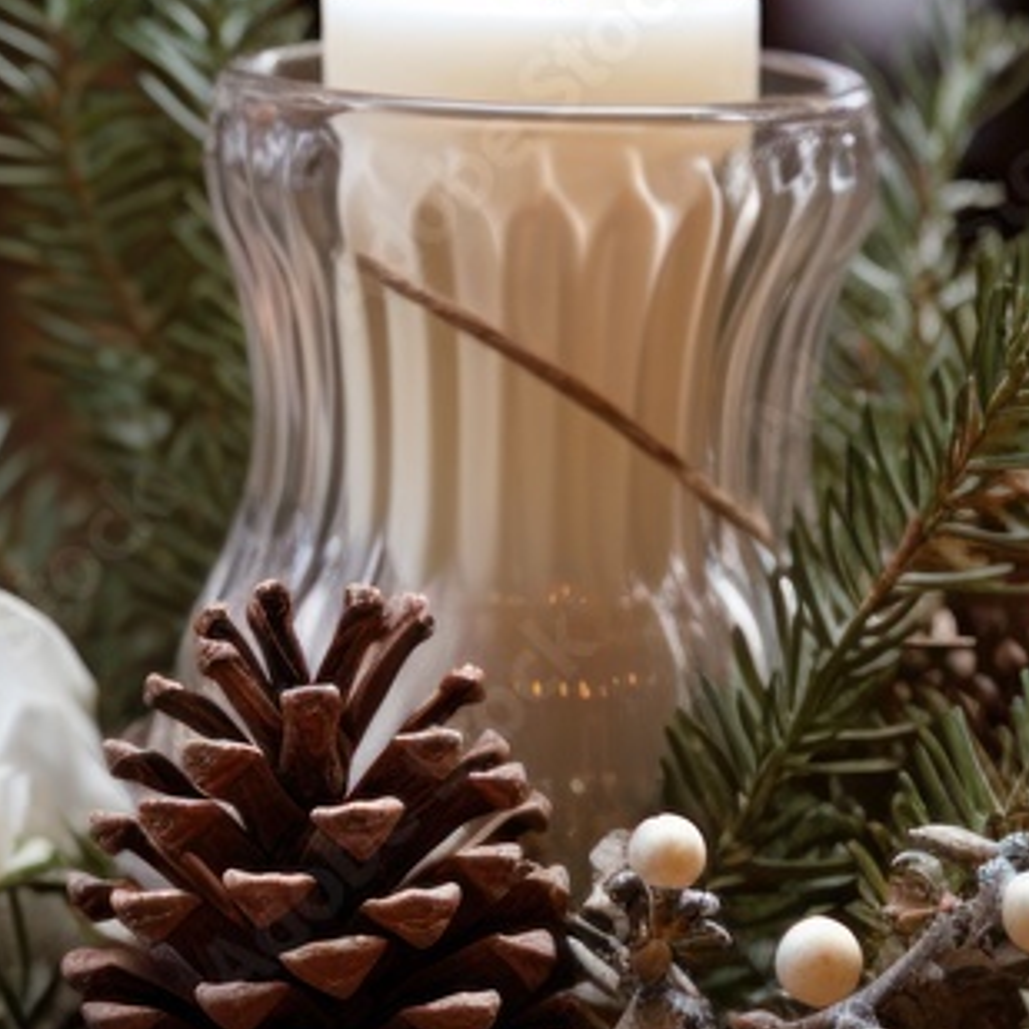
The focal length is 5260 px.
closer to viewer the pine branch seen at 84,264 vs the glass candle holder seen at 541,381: The glass candle holder.
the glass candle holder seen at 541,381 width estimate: 91 millimetres.
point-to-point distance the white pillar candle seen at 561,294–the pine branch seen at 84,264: 131 millimetres.
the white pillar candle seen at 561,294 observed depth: 650 millimetres.
